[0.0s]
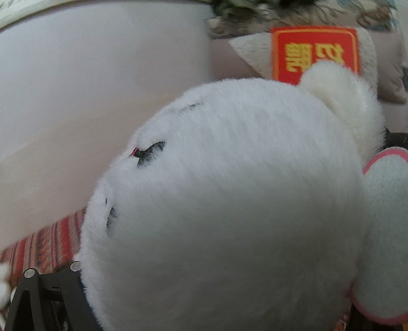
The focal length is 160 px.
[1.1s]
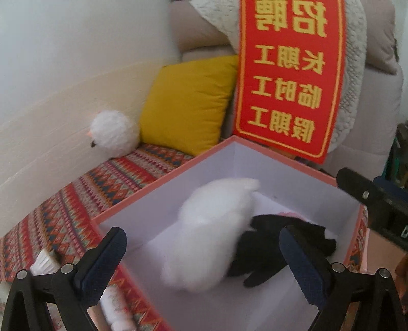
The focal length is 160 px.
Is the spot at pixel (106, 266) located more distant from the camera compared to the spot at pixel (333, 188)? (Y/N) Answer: N
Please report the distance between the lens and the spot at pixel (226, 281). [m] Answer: Around 0.245m.
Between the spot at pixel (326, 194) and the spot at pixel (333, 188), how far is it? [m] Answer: Somewhere around 0.021m.
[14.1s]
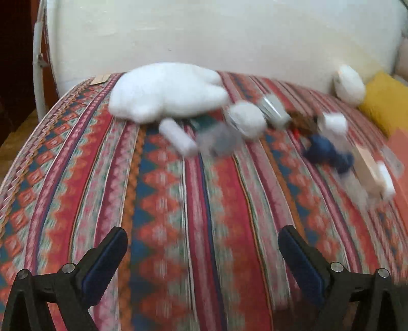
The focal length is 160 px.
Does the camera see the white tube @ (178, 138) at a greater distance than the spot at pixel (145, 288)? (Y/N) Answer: Y
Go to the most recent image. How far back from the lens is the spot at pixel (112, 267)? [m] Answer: Maybe 0.065m.
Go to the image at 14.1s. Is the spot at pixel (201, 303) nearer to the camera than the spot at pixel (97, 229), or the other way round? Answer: The spot at pixel (201, 303) is the nearer one.
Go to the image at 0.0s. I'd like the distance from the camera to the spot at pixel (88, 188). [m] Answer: I'd say 0.607m.
